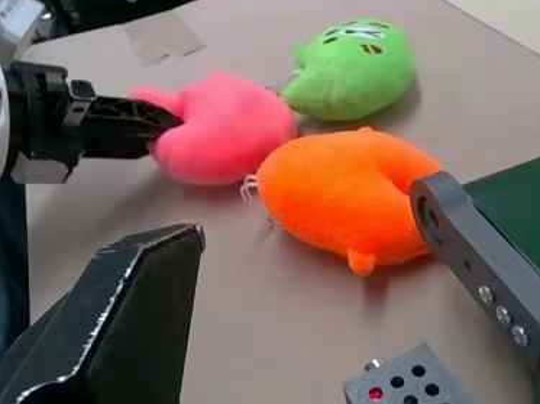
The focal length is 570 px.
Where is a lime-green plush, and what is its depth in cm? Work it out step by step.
Location: (356, 65)
Opposite edges: (281, 94), (410, 51)
Span in pixels = sqrt((410 - 281)**2 + (94 - 51)**2) = 136 px
Physical span ~ 10.1 cm
Distance from the camera = focal length * physical span / span in pixels = 570 * 10.1 / 136 = 42.3 cm
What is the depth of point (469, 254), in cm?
23.2
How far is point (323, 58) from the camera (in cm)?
39.8
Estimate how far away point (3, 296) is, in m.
0.76
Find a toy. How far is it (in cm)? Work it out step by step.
Location: (238, 120)
Opposite edges: (157, 141), (291, 113)
Span in pixels = sqrt((291 - 157)**2 + (141 - 113)**2) = 137 px
Physical span ~ 8.9 cm
Distance from the camera = focal length * physical span / span in pixels = 570 * 8.9 / 137 = 37.0 cm
